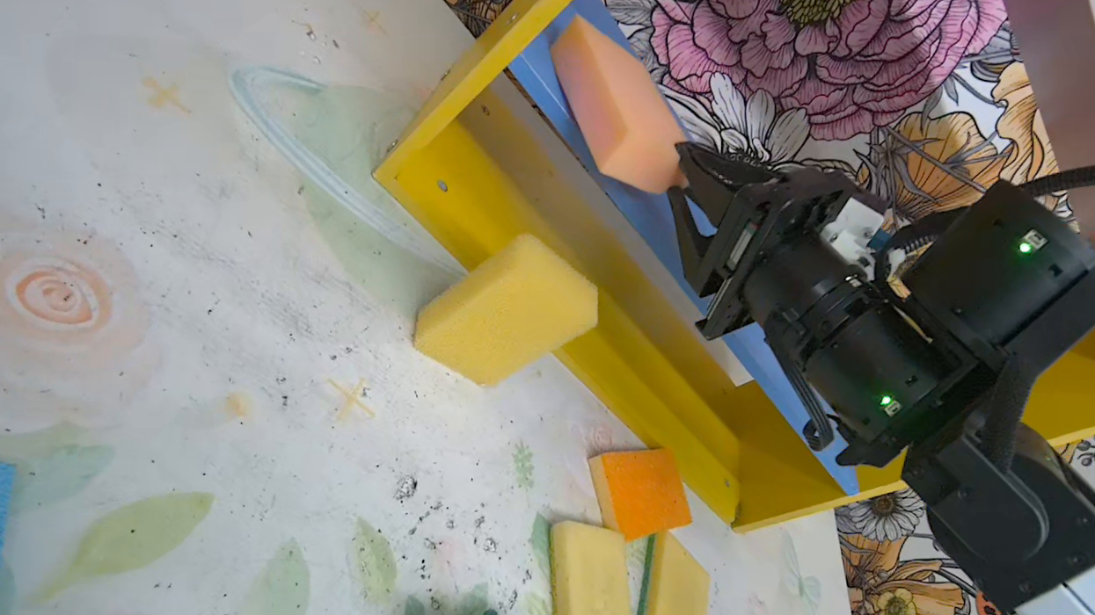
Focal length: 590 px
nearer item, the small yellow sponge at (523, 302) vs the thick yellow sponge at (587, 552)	the small yellow sponge
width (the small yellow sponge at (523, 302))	72 millimeters
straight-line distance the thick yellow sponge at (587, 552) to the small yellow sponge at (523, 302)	185 millimeters
